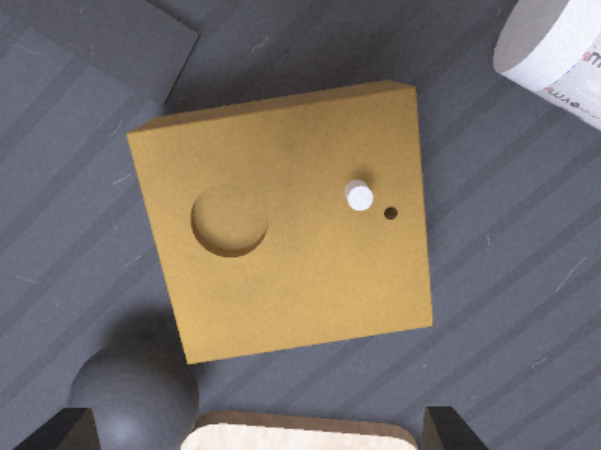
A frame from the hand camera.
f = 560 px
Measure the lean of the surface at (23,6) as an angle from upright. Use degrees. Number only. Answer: 90
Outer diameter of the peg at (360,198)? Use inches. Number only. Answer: 0.3
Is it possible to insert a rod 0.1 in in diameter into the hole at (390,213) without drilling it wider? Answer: Yes.
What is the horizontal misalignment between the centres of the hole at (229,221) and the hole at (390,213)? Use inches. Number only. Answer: 2.3
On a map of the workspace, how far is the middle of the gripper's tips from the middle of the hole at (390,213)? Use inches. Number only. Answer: 1.8
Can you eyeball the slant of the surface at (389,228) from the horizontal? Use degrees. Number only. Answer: 1
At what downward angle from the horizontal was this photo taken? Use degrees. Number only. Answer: 73
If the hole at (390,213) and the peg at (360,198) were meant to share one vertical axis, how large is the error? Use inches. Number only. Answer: 0.6
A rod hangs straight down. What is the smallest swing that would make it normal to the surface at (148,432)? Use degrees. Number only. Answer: 24
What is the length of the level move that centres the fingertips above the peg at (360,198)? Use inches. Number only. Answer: 1.5
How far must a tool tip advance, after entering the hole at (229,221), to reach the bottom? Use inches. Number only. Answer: 0.3
